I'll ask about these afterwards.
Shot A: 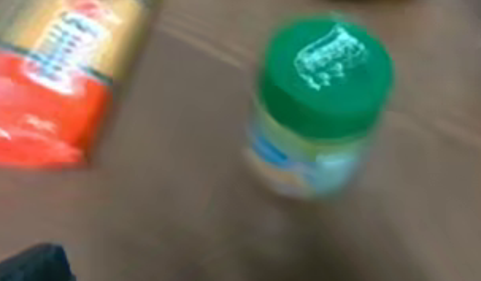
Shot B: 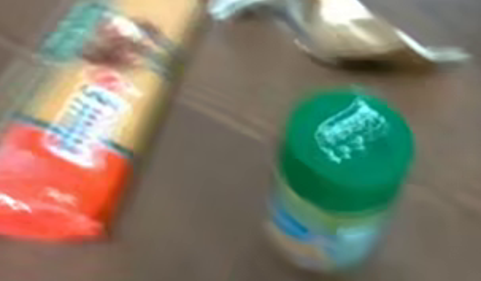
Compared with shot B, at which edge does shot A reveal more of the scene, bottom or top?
bottom

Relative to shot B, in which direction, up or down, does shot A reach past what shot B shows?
down

